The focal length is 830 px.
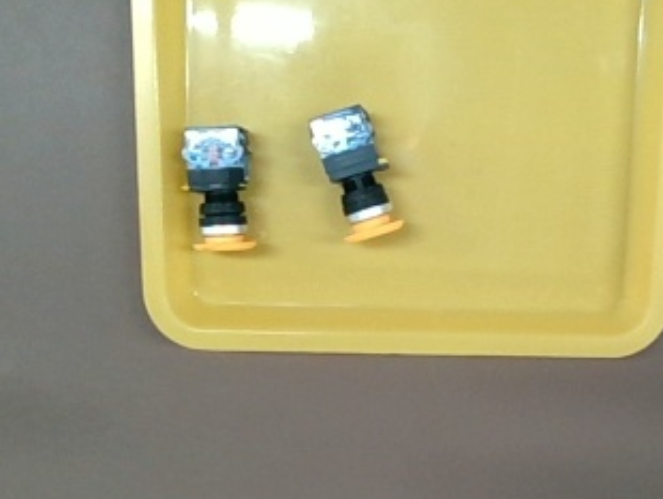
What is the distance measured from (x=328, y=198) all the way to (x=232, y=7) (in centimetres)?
13.0

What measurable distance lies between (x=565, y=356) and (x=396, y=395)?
115 mm

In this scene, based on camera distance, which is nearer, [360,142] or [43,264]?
[360,142]

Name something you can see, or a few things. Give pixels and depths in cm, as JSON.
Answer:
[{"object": "yellow tray", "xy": [557, 123], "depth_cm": 52.2}, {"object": "yellow buttons", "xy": [221, 187], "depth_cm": 51.9}]

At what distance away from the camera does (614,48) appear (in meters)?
0.514

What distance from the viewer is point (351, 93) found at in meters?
0.534

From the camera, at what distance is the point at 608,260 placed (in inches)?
20.82

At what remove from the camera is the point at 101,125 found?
0.552 metres

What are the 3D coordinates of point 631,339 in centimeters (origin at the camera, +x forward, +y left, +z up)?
(50.9, -19.2, -5.7)

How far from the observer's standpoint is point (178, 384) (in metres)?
0.565

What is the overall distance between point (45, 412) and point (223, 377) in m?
0.123

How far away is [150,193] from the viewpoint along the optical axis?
1.723 feet

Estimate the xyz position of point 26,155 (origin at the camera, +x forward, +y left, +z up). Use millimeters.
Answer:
(559, 192, 58)

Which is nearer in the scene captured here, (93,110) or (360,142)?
(360,142)

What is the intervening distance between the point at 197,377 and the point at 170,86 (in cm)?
18.8

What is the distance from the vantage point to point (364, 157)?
50.7 cm

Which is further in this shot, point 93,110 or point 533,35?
point 93,110

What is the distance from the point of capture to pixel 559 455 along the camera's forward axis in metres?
0.543
